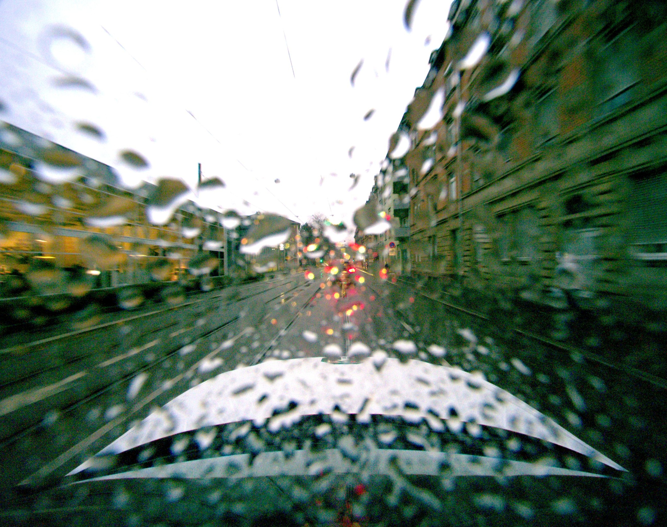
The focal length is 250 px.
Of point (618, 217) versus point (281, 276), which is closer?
point (618, 217)

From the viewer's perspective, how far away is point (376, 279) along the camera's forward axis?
23956 millimetres

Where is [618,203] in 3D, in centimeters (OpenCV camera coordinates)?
(688, -142, 613)

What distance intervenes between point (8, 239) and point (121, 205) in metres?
16.4

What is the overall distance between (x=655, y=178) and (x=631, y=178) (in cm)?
47

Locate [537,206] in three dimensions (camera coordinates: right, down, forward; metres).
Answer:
(6.72, -1.84, 8.41)

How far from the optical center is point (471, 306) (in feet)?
28.4

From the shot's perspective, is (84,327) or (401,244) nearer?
(84,327)

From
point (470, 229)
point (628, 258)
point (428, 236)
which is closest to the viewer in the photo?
point (628, 258)

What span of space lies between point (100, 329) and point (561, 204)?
531 inches

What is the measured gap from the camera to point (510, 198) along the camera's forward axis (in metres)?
9.93

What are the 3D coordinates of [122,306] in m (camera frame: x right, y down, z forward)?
(-8.11, 1.64, 9.37)

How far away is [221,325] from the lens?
635 centimetres

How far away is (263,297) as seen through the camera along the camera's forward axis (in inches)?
452

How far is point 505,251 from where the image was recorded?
10776mm

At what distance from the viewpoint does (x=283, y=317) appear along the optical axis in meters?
7.15

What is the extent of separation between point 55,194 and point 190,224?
646 inches

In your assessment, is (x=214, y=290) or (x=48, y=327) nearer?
(x=48, y=327)

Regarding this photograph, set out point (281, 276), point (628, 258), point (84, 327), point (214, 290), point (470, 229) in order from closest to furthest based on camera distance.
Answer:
point (628, 258), point (84, 327), point (470, 229), point (214, 290), point (281, 276)

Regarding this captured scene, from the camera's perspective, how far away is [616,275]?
20.3ft

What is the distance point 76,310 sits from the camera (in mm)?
7971

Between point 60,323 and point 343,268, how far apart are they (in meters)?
12.8

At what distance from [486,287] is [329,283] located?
910cm
